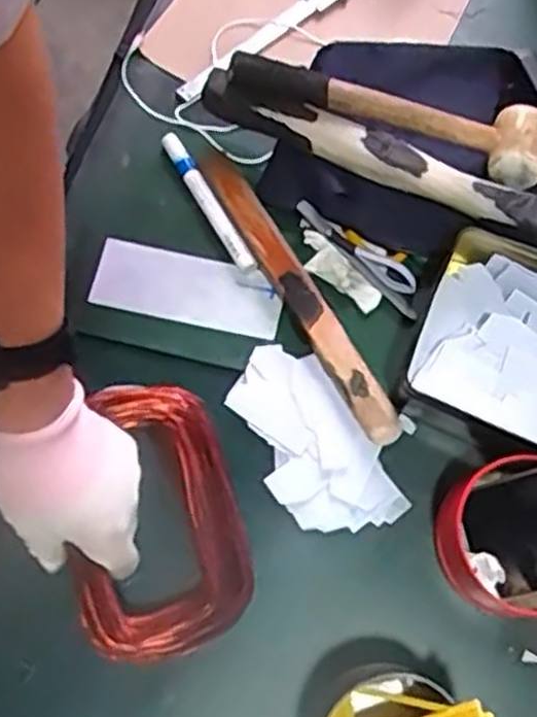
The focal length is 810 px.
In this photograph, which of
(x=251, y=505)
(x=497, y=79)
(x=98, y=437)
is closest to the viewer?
(x=98, y=437)

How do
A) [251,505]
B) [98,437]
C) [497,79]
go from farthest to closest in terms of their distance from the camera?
[497,79], [251,505], [98,437]

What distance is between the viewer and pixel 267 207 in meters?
0.672

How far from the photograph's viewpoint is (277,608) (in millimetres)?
594

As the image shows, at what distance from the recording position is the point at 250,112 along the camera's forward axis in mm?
655

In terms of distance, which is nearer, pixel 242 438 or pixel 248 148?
pixel 242 438

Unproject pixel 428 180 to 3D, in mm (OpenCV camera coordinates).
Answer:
(128, -142, 632)

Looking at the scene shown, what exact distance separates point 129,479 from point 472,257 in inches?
12.47

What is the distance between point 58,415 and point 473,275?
13.27 inches

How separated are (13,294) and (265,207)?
0.873ft

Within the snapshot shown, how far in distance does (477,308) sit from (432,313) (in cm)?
3.5

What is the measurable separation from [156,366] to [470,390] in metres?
0.241

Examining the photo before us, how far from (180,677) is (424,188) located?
40.8cm

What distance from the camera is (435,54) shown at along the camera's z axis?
2.270 feet

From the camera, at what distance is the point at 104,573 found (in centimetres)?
54.9

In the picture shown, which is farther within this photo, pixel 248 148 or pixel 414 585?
pixel 248 148

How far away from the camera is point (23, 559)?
59.9cm

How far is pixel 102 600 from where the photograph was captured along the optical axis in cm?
53.8

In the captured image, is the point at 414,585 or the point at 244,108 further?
the point at 244,108

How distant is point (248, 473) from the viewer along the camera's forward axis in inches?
24.03

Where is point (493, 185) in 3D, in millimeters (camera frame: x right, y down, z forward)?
(179, -137, 626)

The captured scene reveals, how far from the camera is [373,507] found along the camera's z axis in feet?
1.984

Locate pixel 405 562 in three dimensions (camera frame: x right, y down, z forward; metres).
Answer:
(0.101, 0.149, 0.599)
